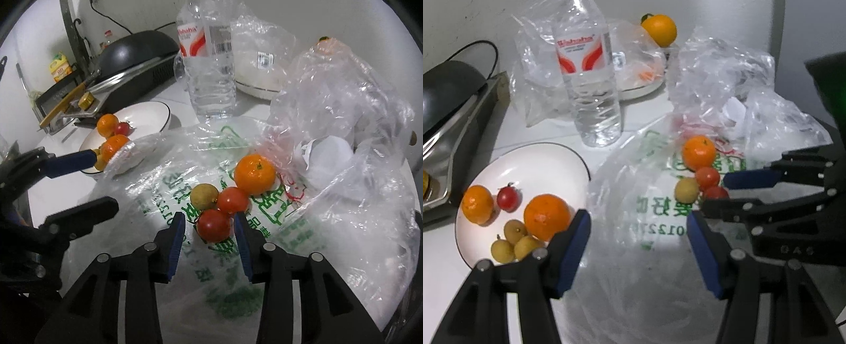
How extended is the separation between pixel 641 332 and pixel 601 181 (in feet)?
0.413

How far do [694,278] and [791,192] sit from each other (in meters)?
0.156

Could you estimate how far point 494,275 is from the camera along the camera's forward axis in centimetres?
6.1

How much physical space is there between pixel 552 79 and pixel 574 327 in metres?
0.297

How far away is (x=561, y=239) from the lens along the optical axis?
8.9 centimetres

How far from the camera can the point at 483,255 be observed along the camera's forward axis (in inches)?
6.04

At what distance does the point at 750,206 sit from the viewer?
12.1 centimetres

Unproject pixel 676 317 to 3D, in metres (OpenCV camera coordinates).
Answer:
(0.032, 0.114, 0.127)

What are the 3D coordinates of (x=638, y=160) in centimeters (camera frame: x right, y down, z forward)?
(0.5, -1.2, 21.8)

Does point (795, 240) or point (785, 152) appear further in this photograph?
point (785, 152)

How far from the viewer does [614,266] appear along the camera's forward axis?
161 millimetres

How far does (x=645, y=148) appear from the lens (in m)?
0.226

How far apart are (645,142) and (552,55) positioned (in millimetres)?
181

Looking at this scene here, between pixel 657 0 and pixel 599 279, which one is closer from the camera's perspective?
pixel 599 279

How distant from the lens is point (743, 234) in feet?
0.563

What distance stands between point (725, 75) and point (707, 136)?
0.283 feet

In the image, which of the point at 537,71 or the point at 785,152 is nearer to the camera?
the point at 785,152

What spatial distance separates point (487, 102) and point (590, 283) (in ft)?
1.328

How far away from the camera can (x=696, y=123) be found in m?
0.223

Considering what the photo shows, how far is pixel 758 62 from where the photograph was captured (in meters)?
0.192

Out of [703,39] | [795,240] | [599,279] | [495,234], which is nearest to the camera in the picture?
[795,240]

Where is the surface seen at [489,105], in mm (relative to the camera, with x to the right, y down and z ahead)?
(-329, -145, 357)

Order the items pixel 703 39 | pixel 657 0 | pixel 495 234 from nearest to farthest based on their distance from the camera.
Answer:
1. pixel 495 234
2. pixel 703 39
3. pixel 657 0
